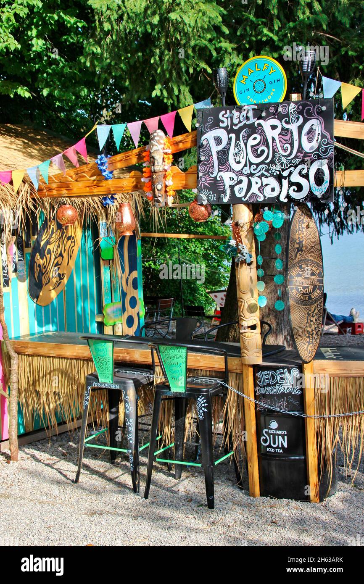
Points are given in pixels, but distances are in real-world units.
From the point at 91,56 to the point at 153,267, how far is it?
23.0 feet

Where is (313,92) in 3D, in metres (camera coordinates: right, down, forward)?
(2.02, -3.06, 8.19)

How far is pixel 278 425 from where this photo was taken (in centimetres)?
397

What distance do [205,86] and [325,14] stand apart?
1.80 metres

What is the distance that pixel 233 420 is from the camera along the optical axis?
4176 millimetres

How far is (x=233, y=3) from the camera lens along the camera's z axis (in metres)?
7.19

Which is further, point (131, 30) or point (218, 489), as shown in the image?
point (131, 30)

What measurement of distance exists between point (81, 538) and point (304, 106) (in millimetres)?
3295

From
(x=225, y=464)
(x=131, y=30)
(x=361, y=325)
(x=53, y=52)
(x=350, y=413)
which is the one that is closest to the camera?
(x=350, y=413)

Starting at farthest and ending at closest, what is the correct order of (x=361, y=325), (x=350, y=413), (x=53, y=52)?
(x=361, y=325) → (x=53, y=52) → (x=350, y=413)

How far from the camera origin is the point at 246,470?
466 cm

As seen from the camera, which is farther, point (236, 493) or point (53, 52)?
point (53, 52)

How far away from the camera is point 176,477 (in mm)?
4492

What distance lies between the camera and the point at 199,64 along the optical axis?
7.11 meters

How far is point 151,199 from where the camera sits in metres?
4.31

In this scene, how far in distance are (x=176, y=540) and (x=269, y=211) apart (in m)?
2.32

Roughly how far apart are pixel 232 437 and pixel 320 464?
0.68 m

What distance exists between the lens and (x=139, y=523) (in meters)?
3.72

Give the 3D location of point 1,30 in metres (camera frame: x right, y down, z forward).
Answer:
(-2.77, -4.03, 8.20)

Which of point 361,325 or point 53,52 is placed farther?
point 361,325

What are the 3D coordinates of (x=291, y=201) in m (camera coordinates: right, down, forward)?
(0.78, -0.65, 3.84)

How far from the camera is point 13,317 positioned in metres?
5.41
